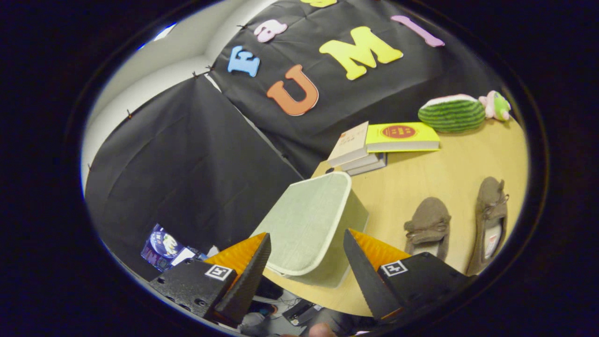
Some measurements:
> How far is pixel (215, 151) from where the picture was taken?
The distance between the camera and pixel (215, 151) comes out to 86.4 centimetres.
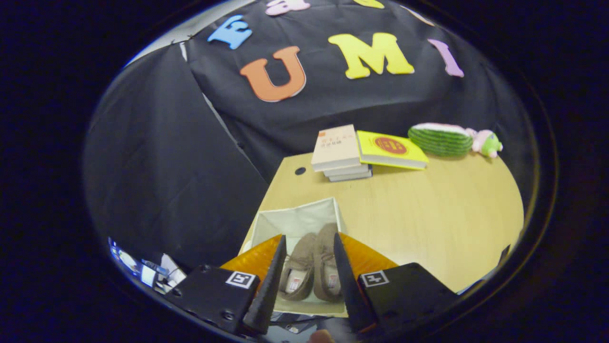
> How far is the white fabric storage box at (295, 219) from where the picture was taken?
The distance between the camera and the white fabric storage box at (295, 219) comes out to 35.4 centimetres.
